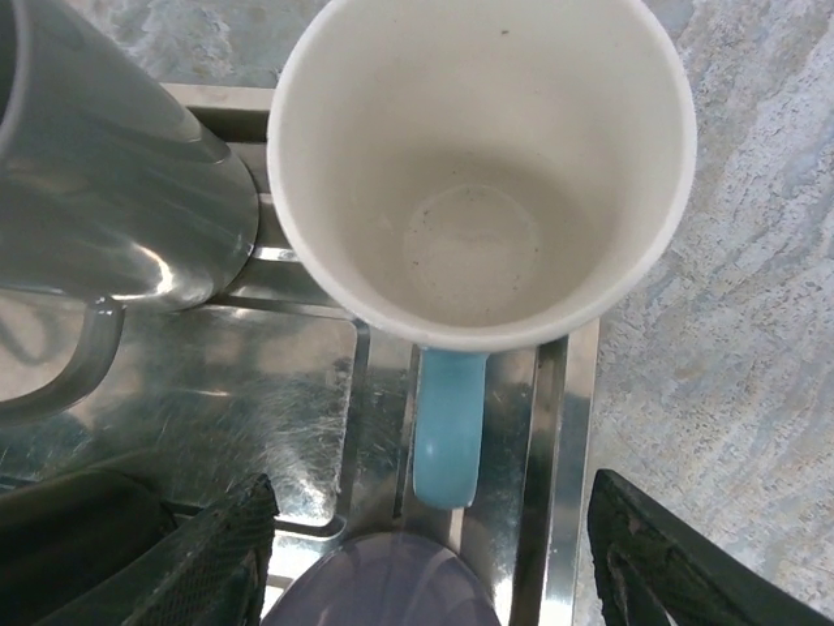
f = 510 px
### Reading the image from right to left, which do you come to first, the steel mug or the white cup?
The white cup.

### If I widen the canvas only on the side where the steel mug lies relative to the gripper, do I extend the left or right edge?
Left.

